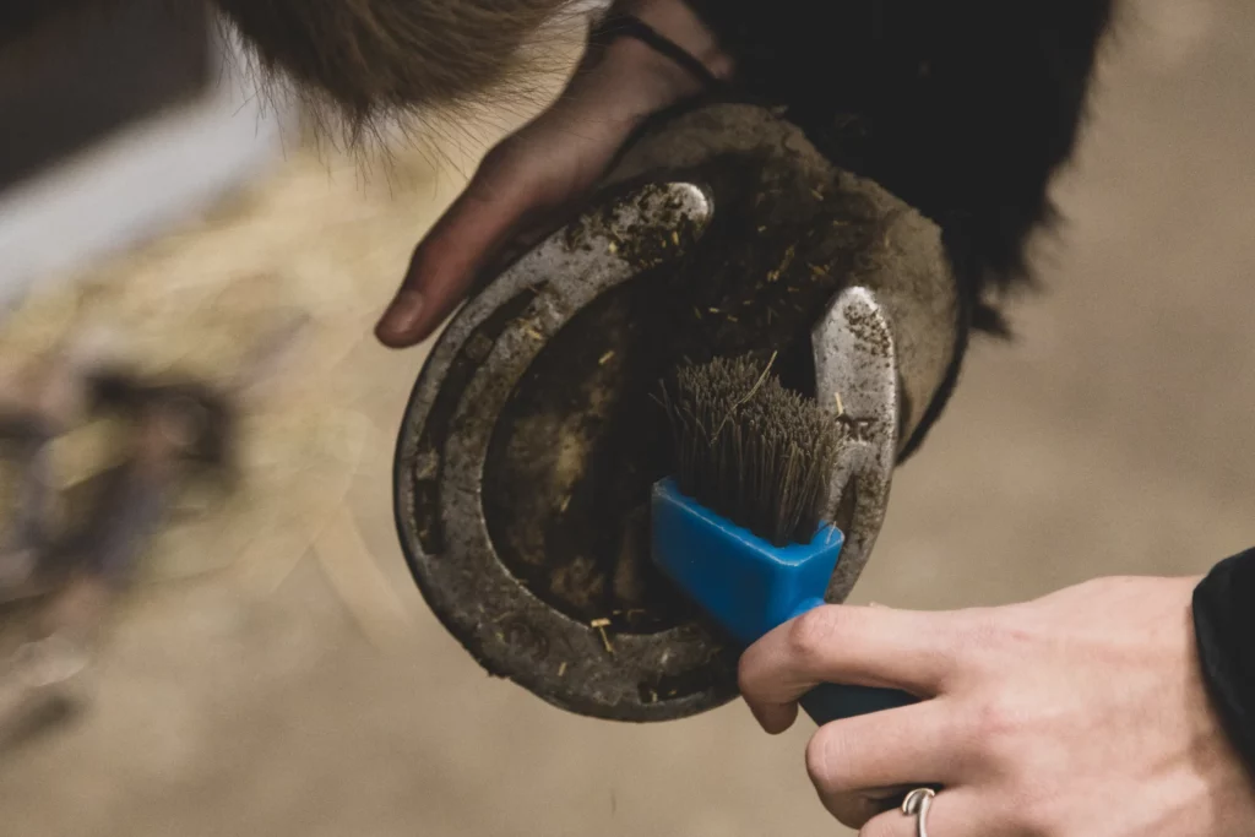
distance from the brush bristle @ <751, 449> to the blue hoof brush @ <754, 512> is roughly 17 millimeters
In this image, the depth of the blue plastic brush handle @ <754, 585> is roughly 434 millimeters.
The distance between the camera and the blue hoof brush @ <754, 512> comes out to 435 millimeters.
